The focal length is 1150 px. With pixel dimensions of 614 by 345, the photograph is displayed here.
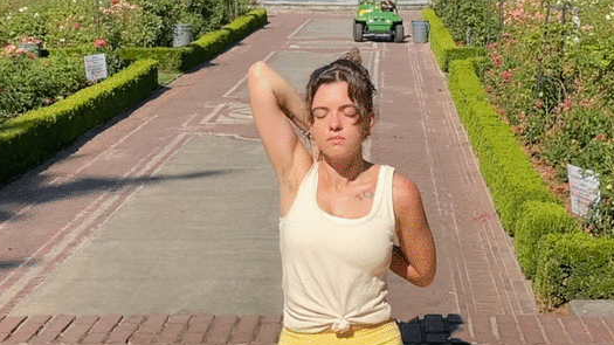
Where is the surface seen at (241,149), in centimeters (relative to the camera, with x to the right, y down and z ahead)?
(-77, -28, 1372)

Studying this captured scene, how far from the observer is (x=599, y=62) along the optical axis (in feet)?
28.0

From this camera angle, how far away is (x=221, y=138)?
1446 centimetres

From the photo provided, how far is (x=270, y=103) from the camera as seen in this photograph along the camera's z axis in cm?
400

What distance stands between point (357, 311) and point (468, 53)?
17270mm

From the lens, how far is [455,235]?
9632 mm

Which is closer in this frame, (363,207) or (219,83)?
(363,207)

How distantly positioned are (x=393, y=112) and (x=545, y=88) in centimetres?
417

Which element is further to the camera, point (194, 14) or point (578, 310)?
point (194, 14)

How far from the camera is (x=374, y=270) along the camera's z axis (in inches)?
149

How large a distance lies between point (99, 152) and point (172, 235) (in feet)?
14.4

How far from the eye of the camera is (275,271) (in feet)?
27.7

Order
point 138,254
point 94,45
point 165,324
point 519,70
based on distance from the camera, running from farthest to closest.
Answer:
1. point 94,45
2. point 519,70
3. point 138,254
4. point 165,324

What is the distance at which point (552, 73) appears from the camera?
13.0 meters

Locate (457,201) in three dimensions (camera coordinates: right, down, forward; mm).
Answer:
(1435, 278, 10916)

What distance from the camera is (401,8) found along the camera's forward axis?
1448 inches

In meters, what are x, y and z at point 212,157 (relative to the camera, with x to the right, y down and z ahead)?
(-1.07, -0.17, 13.21)

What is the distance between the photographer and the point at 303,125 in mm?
4143

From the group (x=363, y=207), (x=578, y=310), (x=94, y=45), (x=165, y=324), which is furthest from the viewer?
(x=94, y=45)

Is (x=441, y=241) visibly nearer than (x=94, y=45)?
Yes

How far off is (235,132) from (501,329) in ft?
32.1

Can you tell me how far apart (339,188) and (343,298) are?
36 cm

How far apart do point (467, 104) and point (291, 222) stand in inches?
454
